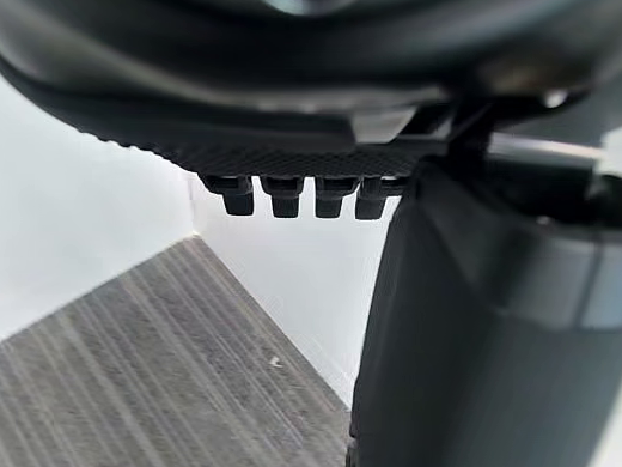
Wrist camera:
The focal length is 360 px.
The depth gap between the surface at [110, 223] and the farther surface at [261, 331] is 9.7 centimeters.
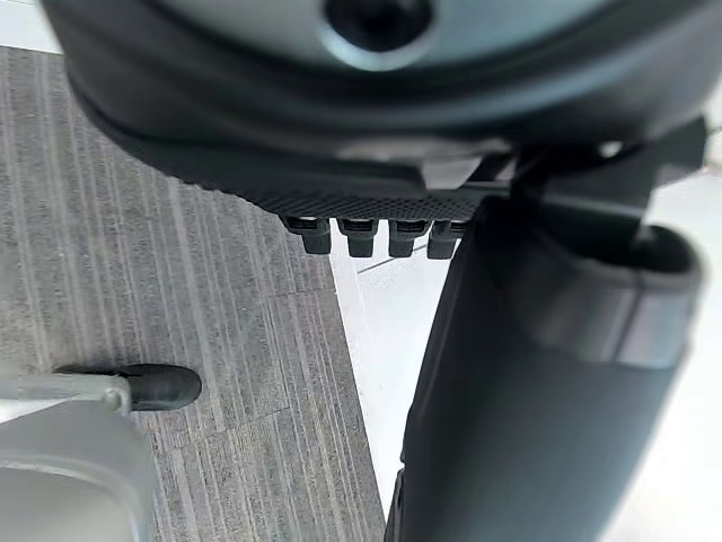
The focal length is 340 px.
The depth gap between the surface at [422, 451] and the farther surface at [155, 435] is 47.6 centimeters.
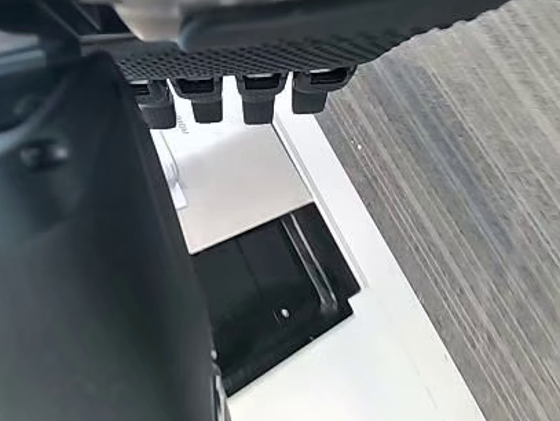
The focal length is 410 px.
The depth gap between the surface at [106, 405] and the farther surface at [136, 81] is 3.8 centimeters.
